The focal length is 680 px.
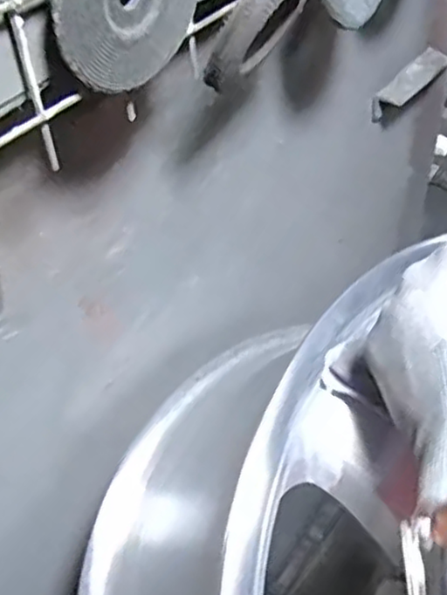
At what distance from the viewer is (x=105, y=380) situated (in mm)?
565

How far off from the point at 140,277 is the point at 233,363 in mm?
114

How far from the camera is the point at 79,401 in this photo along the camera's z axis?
0.550 metres

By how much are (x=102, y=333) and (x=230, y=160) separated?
7.03 inches

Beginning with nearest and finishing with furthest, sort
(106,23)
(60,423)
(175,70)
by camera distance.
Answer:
(106,23) → (175,70) → (60,423)

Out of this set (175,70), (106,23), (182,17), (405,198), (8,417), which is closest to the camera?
(106,23)

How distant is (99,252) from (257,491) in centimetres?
22.6

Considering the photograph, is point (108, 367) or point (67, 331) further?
point (108, 367)

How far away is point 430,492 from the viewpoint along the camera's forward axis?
27.5cm

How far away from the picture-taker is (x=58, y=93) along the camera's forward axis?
0.329 m

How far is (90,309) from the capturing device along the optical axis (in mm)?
505

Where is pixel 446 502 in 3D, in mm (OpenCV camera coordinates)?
(87, 80, 266)

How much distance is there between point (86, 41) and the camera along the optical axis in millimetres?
312

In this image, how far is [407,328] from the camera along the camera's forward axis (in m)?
0.305

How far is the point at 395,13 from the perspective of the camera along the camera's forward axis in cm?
66.0

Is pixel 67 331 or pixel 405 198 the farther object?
pixel 405 198

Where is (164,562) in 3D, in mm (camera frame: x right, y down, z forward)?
(-45, 202, 526)

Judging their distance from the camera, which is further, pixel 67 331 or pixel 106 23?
pixel 67 331

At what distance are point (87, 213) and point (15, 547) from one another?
301 millimetres

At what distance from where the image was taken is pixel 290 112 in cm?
61.0

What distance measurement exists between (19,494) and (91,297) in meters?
0.173

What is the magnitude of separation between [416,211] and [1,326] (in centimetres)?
64.0

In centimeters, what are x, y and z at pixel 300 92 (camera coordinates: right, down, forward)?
(7.0, -18.6, 60.8)
